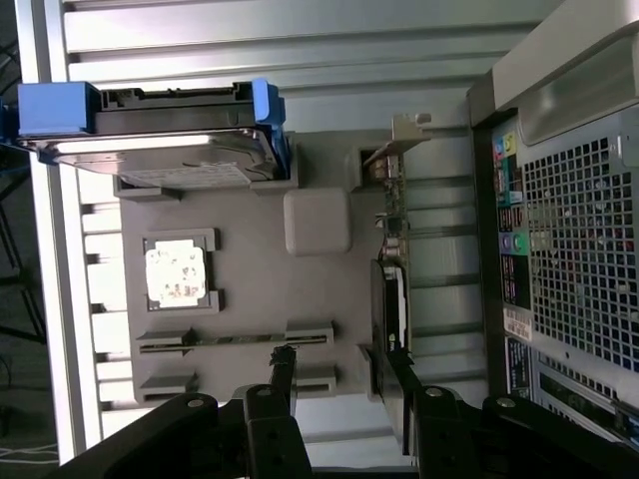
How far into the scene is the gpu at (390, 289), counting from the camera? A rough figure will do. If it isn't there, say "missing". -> 23 cm.
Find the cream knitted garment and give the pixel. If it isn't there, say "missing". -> missing
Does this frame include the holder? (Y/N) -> Y.
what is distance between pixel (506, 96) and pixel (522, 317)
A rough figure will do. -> 15 cm.
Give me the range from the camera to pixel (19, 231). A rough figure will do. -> 111 cm.
